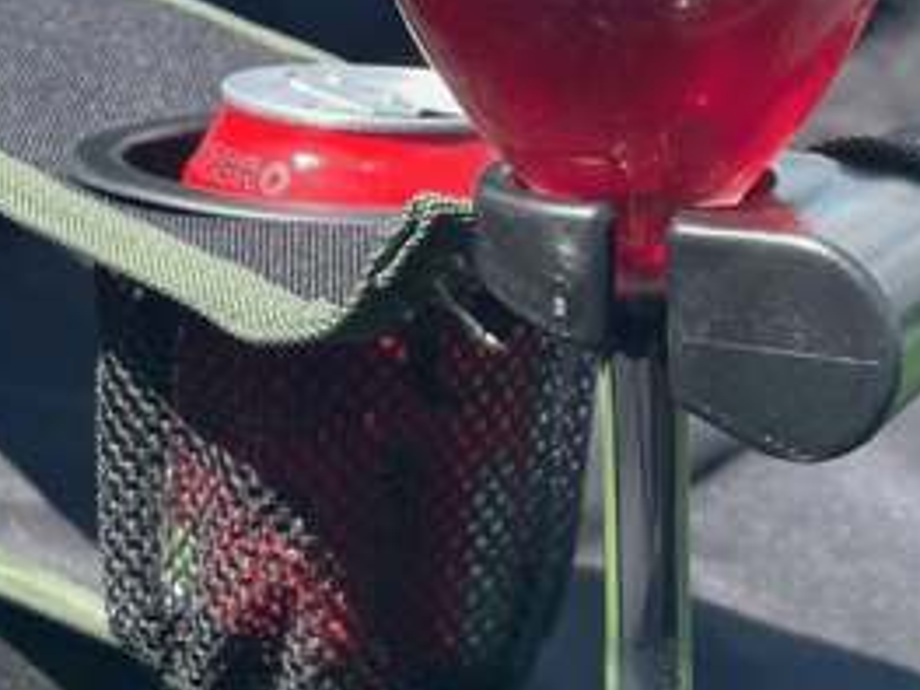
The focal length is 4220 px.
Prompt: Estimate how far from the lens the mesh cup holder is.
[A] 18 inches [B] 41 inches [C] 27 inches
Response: C

